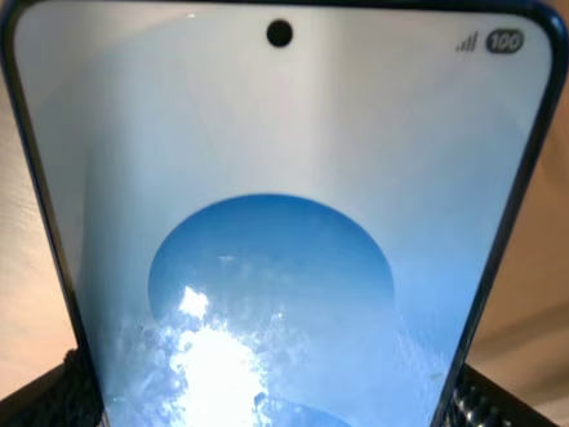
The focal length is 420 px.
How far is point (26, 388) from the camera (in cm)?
7.6
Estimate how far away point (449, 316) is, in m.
0.080
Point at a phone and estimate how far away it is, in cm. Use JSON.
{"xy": [281, 147], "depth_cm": 6.7}
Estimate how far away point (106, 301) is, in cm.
8.0
